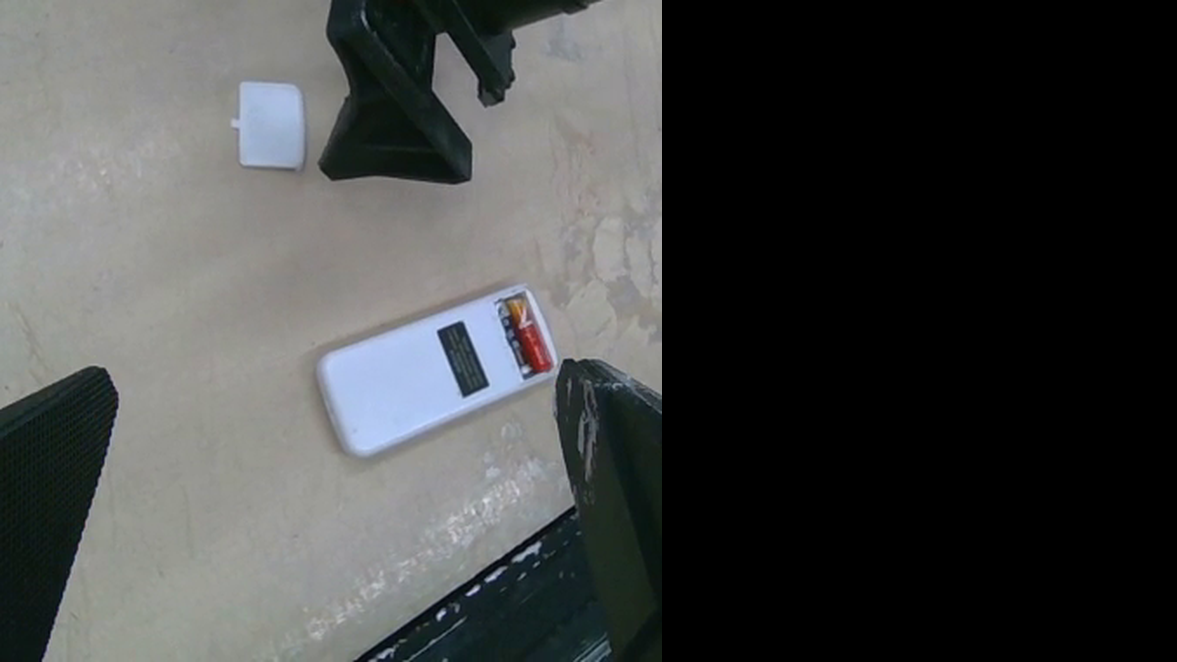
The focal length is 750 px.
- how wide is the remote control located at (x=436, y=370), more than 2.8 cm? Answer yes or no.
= yes
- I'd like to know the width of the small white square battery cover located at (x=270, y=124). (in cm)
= 4.0
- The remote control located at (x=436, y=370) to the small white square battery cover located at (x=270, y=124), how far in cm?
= 15.7
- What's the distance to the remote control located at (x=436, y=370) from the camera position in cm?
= 38.2
